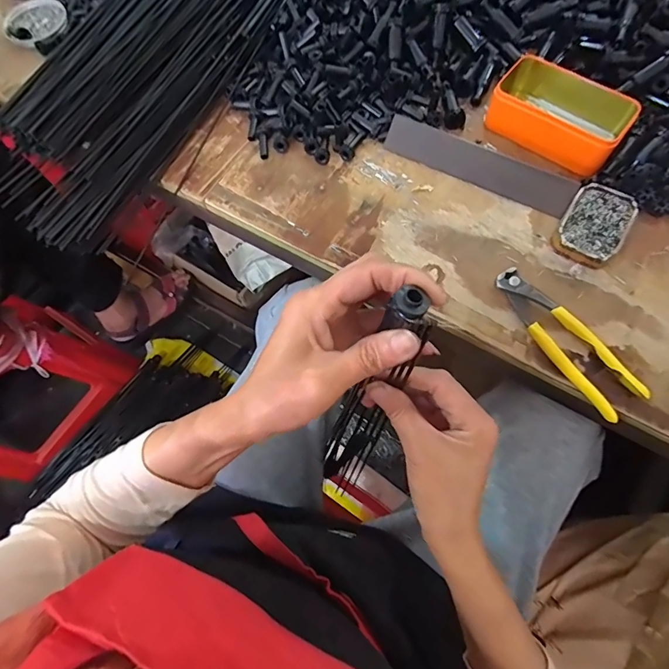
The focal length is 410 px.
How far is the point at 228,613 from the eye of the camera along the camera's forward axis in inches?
10.34

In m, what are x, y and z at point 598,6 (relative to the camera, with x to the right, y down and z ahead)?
(0.325, -0.403, 0.510)

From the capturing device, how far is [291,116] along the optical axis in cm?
50.1

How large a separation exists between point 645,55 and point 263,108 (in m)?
0.443

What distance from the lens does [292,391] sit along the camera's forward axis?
0.742ft

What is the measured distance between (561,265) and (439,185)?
0.160m

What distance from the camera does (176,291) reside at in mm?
1067

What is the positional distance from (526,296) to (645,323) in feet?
0.376

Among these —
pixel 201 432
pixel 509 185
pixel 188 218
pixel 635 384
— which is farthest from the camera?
pixel 188 218

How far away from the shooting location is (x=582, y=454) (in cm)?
42.7

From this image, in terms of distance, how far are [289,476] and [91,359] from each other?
76.6 centimetres

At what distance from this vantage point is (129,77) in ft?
1.644

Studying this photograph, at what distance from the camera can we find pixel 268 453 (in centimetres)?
47.1

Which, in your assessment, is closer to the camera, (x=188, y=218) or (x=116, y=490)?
(x=116, y=490)

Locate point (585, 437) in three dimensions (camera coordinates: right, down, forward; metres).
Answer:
(0.260, 0.107, 0.430)

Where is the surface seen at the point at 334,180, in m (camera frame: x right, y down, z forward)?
(0.000, -0.181, 0.488)

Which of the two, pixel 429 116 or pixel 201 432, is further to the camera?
pixel 429 116

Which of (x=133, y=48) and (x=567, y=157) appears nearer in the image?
(x=567, y=157)

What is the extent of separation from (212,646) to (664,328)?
0.459 meters

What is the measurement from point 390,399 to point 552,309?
222 millimetres

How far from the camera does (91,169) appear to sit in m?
0.476

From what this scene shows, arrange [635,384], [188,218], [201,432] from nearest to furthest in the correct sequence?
[201,432]
[635,384]
[188,218]

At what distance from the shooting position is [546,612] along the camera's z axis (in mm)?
681
